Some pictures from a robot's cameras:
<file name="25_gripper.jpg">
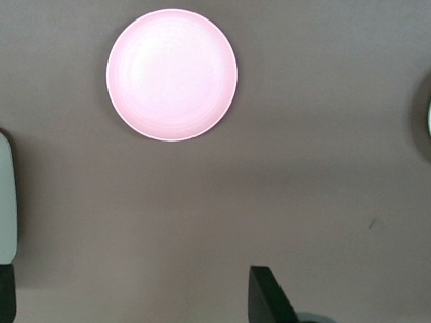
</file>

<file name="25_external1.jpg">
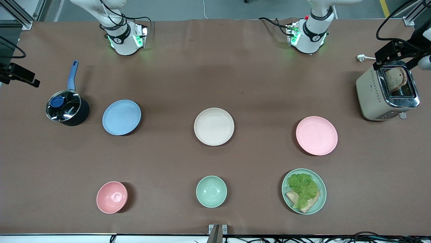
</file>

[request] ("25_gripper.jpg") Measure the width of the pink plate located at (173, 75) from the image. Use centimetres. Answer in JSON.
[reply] {"estimate_cm": 20.1}
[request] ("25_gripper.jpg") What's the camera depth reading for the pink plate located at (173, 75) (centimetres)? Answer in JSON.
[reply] {"estimate_cm": 62.5}
